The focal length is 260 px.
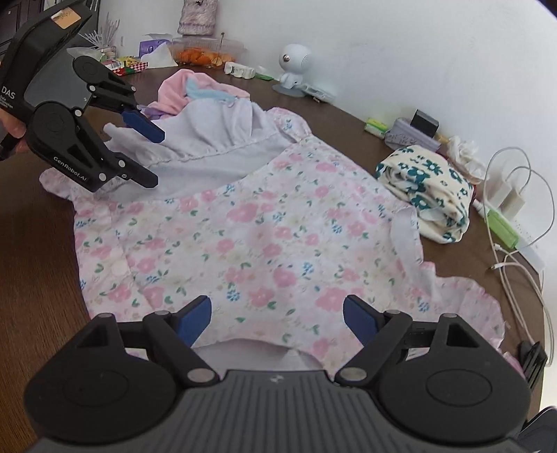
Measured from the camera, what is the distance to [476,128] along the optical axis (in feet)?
1.455

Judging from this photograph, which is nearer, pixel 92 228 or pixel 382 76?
pixel 92 228

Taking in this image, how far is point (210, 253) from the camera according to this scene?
210 millimetres

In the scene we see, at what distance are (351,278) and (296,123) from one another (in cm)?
25.8

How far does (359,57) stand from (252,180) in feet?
1.666

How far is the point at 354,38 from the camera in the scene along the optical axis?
49.3 cm

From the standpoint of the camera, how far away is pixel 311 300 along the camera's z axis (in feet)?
0.654

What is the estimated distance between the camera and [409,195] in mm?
317

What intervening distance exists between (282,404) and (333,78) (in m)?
0.715

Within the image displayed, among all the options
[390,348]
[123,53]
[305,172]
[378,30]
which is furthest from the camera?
[123,53]

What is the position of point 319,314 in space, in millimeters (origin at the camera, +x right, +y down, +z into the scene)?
(31, 60, 192)

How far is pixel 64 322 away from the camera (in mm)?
137

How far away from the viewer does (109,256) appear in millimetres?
177

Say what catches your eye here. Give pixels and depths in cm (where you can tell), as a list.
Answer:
- pink floral garment (261, 227): 23.8 cm
- brown table (35, 279)

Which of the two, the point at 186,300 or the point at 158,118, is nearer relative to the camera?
the point at 186,300

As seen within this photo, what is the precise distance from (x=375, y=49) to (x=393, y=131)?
0.244 metres

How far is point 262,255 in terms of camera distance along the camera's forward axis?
21.6cm

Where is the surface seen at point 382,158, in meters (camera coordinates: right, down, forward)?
(0.191, -0.144, 0.440)
